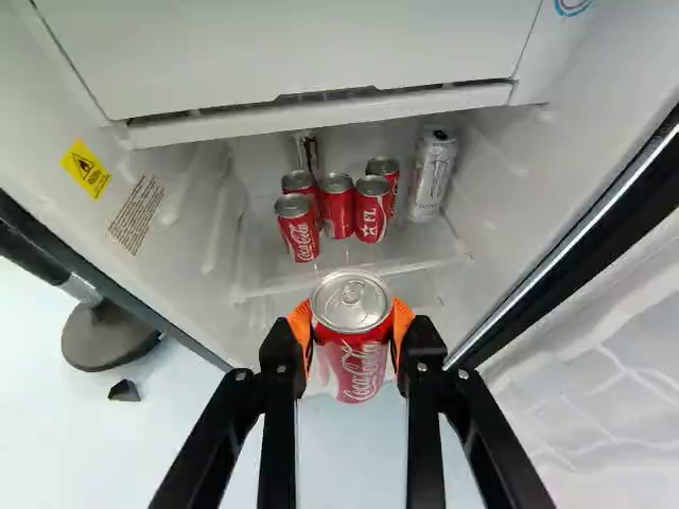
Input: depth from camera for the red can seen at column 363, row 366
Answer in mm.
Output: about 167 millimeters
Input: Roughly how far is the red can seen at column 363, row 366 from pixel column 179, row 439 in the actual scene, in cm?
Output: about 70.3 centimeters
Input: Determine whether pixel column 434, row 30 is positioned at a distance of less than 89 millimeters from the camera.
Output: no
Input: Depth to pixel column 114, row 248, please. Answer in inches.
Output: about 7.4 inches
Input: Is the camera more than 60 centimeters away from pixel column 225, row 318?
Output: no
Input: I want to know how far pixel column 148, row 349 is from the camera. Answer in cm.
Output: about 67.8 centimeters
